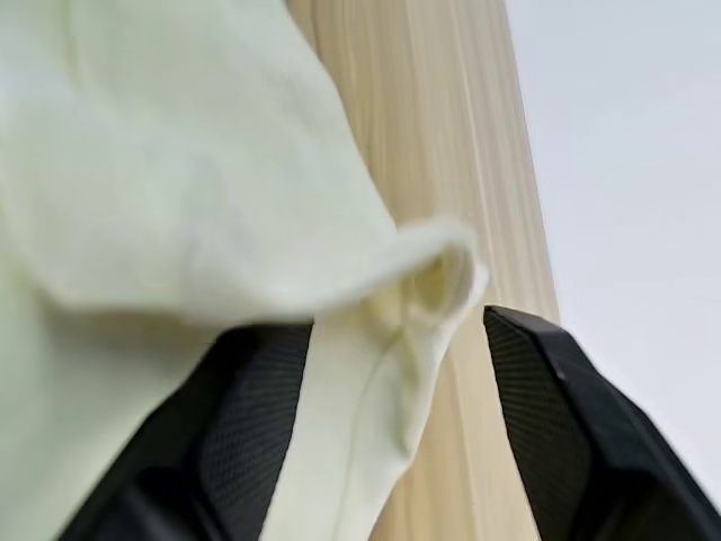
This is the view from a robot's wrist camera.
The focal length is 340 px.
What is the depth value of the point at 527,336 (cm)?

About 7.1 cm

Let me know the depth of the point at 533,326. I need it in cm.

About 7.5 cm

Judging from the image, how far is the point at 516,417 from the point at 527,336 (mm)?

About 21 mm

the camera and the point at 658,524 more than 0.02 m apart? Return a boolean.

True

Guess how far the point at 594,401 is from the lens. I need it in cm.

About 5.8 cm

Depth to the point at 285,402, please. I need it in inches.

About 3.0 in

